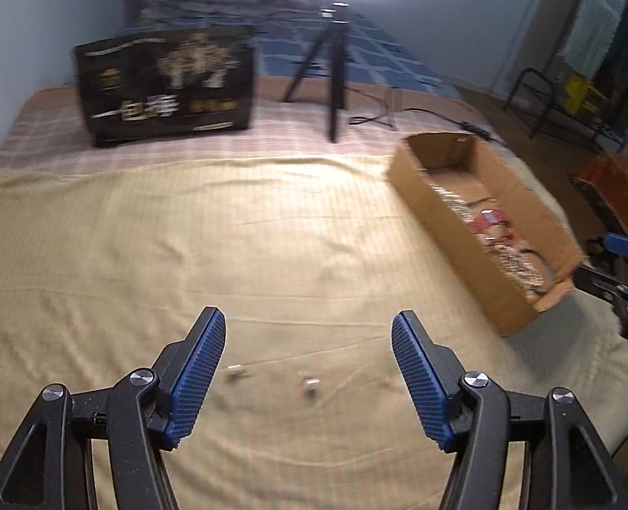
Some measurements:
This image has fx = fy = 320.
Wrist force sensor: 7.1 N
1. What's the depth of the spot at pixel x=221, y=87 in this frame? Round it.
14 in
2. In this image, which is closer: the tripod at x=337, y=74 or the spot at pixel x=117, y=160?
the spot at pixel x=117, y=160
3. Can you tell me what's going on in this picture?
A gripper with blue finger pads hovers over a beige cloth holding a couple of tiny items, with an open cardboard box of jewelry-like pieces to the right and a black printed bag and a tripod behind.
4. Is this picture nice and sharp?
No, the picture looks somewhat soft and blurry, especially around the small items on the cloth.
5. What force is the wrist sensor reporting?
The wrist sensor is reporting a force of 7.1 N.
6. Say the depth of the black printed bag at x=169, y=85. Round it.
13 in
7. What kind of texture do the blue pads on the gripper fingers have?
Ridged
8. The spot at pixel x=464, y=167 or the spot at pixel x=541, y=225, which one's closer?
the spot at pixel x=541, y=225
